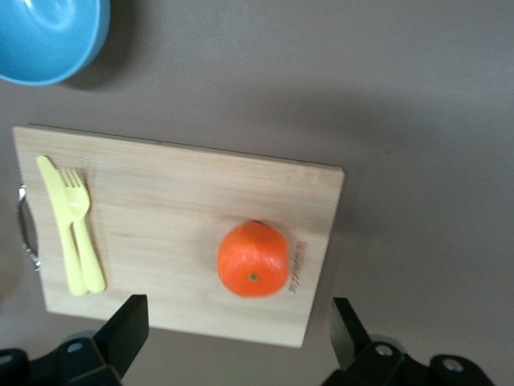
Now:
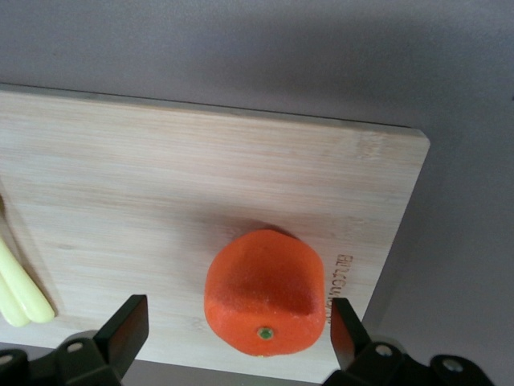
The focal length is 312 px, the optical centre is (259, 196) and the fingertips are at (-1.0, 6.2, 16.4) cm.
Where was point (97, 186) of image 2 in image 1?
[154, 195]
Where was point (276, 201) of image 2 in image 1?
[260, 206]
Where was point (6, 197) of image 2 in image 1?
[94, 200]
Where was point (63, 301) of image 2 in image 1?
[113, 277]
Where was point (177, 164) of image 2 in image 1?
[204, 182]
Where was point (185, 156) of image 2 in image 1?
[209, 178]
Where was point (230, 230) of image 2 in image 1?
[232, 224]
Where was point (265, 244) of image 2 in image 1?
[254, 228]
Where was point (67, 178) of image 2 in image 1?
[136, 189]
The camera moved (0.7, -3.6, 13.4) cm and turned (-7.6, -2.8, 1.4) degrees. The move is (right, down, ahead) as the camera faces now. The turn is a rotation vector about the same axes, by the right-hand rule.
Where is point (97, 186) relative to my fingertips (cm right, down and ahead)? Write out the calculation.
In image 1: (154, 195)
Lens distortion: small
Corrected for the turn = (154, 195) rotated by (7.6, 2.8, -1.4) degrees = (169, 156)
Parallax in x = 169 - 97 = 72 px
Pixels from centre = 169 - 259 = -90 px
Depth = (focal length × move right - pixels from centre × move ahead) / parallax = (312 × 0.7 - (-90) × 13.4) / 72 = (218.4 - (-1206)) / 72 = 1424.4 / 72 = 19.8 cm
Right of the camera = (x - centre x) × depth / focal length = (97 - 259) × 19.8 / 312 = -10.3 cm
Down from the camera = (y - centre y) × depth / focal length = (186 - 196) × 19.8 / 312 = -0.6 cm
From the fingertips = (right, down, depth) - fingertips = (-10.3, -0.6, 19.8) - (-1.0, 6.2, 16.4) = (-9.3, -6.8, 3.4) cm
Between the fingers? no
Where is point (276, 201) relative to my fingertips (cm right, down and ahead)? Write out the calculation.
In image 1: (260, 206)
Lens distortion: small
Corrected for the turn = (260, 206) rotated by (7.6, 2.8, -1.4) degrees = (275, 164)
Parallax in y = 164 - 201 = -37 px
Pixels from centre = 164 - 196 = -32 px
Depth = (focal length × move down - pixels from centre × move ahead) / parallax = (312 × (-3.6) - (-32) × 13.4) / (-37) = (-1123.2 - (-428.8)) / (-37) = -694.4 / (-37) = 18.8 cm
Right of the camera = (x - centre x) × depth / focal length = (276 - 259) × 18.8 / 312 = 1.0 cm
Down from the camera = (y - centre y) × depth / focal length = (201 - 196) × 18.8 / 312 = 0.3 cm
From the fingertips = (right, down, depth) - fingertips = (1.0, 0.3, 18.8) - (-1.0, 6.2, 16.4) = (2.0, -5.9, 2.4) cm
Between the fingers? no
